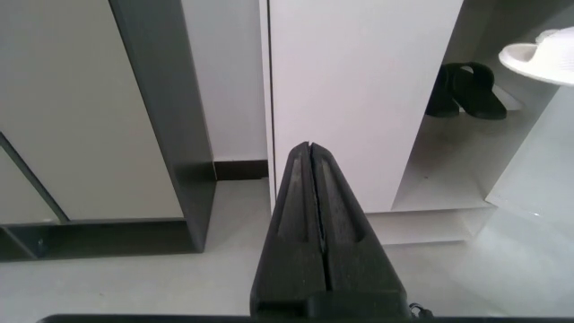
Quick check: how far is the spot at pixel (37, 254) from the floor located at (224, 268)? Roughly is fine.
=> 45 centimetres
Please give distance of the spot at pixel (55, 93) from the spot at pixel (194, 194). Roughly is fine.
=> 32 centimetres
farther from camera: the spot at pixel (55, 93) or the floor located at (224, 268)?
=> the floor located at (224, 268)
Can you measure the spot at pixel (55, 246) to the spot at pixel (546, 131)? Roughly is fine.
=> 108 centimetres
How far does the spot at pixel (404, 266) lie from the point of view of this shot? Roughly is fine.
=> 71 centimetres
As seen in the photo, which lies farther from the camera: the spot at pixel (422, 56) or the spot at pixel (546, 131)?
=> the spot at pixel (546, 131)
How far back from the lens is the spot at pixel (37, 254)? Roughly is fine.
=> 71 centimetres
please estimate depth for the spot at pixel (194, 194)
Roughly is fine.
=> 67 centimetres
